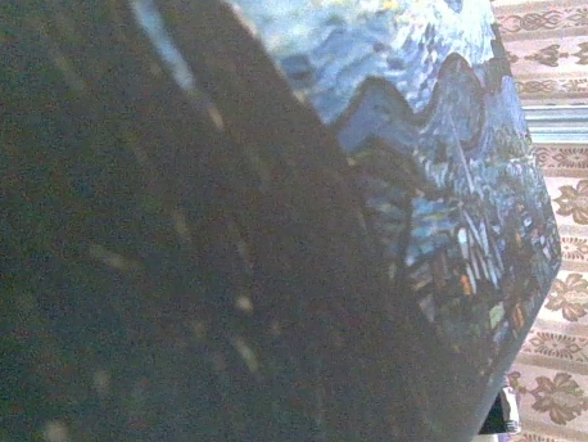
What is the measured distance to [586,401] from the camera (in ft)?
2.12

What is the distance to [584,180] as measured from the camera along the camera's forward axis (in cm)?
73.7

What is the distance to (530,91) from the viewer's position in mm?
736

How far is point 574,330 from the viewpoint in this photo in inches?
26.75

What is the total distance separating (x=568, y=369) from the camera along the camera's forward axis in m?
0.67

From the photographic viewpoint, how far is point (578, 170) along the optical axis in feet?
2.45

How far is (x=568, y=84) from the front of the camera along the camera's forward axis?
701 mm
